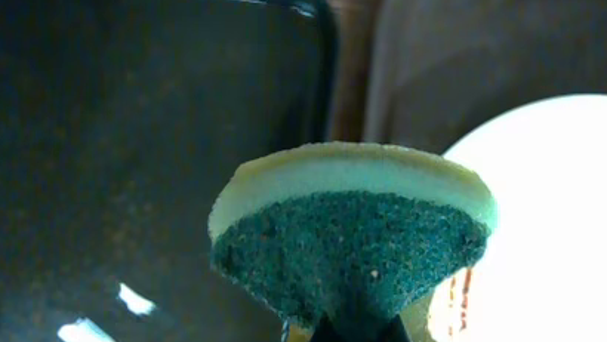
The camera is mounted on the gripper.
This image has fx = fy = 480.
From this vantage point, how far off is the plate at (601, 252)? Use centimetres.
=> 23.4 centimetres
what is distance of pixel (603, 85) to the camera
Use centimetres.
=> 21.8 centimetres
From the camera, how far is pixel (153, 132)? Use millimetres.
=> 240 millimetres
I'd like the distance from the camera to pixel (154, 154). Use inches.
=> 9.5 inches
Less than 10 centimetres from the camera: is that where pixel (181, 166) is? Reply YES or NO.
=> NO
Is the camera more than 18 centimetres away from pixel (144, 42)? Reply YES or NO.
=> YES
